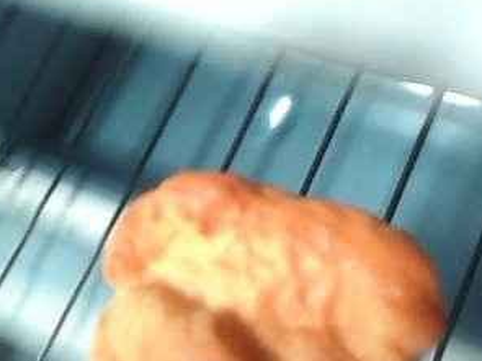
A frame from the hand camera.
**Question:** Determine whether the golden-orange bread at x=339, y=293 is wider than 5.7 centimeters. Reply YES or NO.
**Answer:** NO

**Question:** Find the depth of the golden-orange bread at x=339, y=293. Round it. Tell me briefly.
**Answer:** From the lens, the golden-orange bread at x=339, y=293 is about 12 centimeters away.

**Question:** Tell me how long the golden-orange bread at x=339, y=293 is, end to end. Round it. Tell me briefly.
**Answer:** Physically, the golden-orange bread at x=339, y=293 is about 5 centimeters in length.

